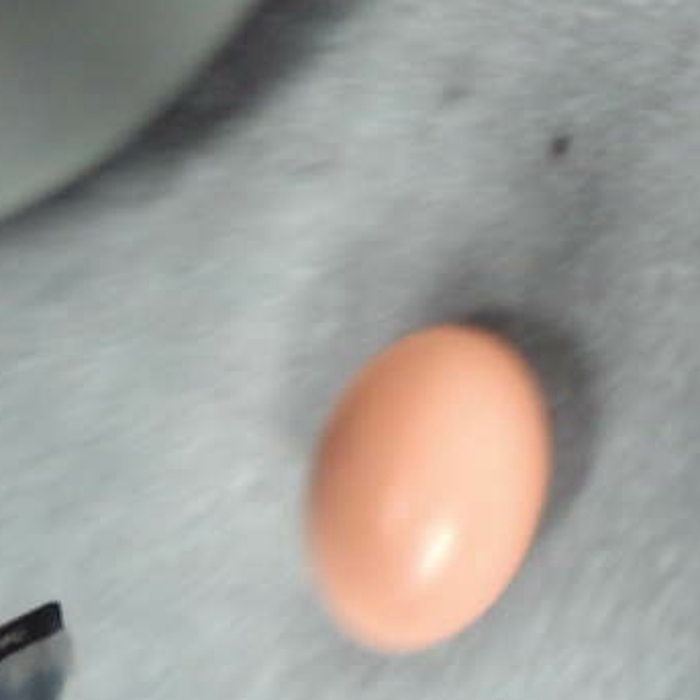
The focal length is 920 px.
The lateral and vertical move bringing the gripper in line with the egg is 0.3 in right and 0.4 in up.
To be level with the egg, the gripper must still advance 1.2 in.
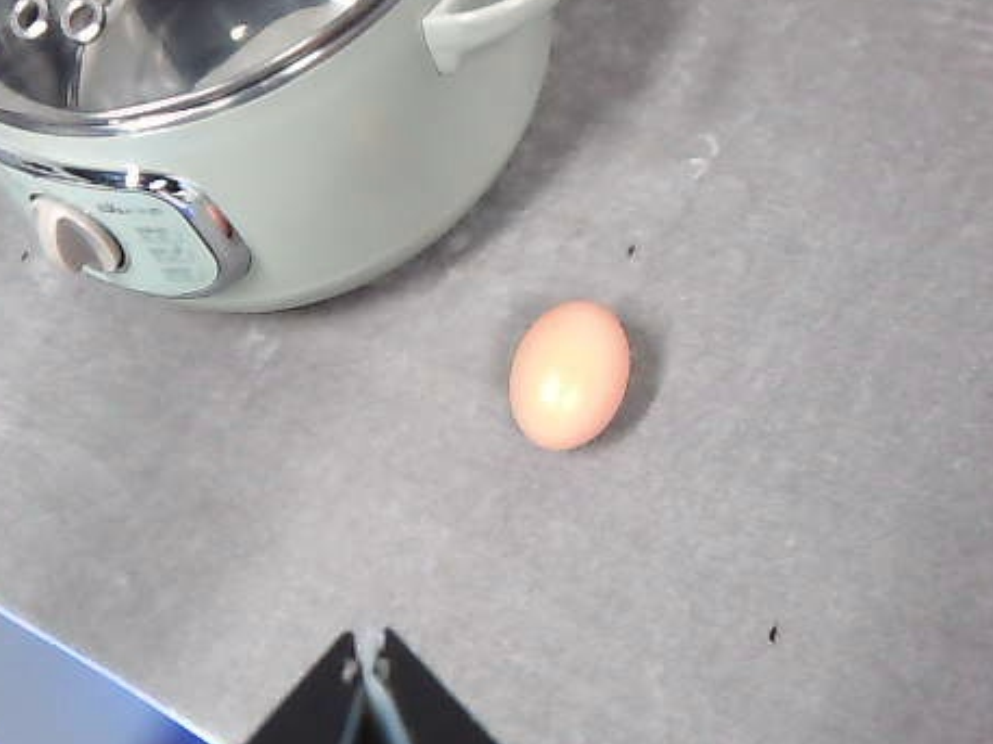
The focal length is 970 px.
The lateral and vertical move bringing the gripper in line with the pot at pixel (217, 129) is 1.9 in left and 2.4 in up.
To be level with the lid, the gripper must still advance 13.6 in.
